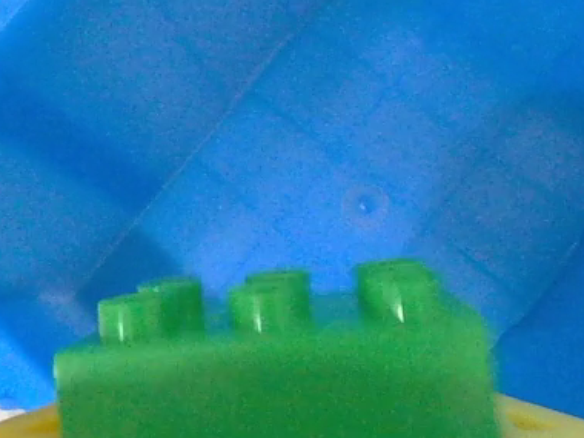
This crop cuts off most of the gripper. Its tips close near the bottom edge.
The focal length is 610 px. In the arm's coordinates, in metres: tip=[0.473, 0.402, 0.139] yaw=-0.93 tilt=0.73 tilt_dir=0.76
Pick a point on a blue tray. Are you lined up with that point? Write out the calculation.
Blue tray: at (177, 131)
Going straight down, the gripper lands at: (286, 423)
Error right in the picture ≈ -0.046 m
Error up in the picture ≈ 0.085 m
Picture right, in the arm's axes = (cos(yaw), sin(yaw)) = (cos(-0.93), sin(-0.93)) = (0.598, -0.802)
Picture up, in the arm's axes = (-sin(yaw), cos(yaw)) = (0.802, 0.598)
Move = error right × picture right + error up × picture up = -0.046 × (0.598, -0.802) + 0.085 × (0.802, 0.598) = (0.041, 0.088) m
New position = tip + move = (0.473, 0.402) + (0.041, 0.088) = (0.514, 0.490) m
Length of the move = √(0.041² + 0.088²) = 0.097 m
Lined up (within 0.02 m)? 0.097 ≥ 0.02, so no
